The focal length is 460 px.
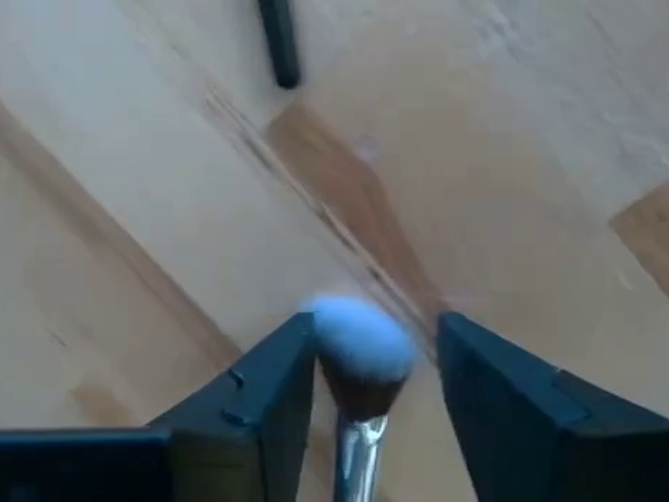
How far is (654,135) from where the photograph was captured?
0.090 meters

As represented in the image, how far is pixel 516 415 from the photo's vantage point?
0.226 ft

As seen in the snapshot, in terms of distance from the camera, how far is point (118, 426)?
0.471ft

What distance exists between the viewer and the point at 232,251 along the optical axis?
11.6cm

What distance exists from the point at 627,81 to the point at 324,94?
60 millimetres

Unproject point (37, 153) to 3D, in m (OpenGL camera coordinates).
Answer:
(-0.075, 0.025, -0.117)

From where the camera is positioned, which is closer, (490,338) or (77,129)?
(490,338)

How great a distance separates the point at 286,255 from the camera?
113 millimetres

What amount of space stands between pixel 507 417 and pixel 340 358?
0.141 ft

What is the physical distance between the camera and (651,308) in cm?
10.1

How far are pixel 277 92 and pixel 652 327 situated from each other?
99 mm

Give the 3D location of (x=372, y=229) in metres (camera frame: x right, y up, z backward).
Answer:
(0.009, 0.005, -0.107)

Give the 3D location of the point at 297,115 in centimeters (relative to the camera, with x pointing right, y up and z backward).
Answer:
(-0.8, 3.0, -10.1)

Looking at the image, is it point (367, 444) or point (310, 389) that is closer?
point (310, 389)

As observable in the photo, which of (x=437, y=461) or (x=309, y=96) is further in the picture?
(x=437, y=461)

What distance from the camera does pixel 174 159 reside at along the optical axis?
0.110m

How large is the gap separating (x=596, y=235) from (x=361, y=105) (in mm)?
58

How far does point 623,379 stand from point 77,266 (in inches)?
5.63

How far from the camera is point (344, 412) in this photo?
0.113m

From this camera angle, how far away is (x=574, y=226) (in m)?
0.099

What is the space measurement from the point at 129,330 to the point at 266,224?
0.177 ft
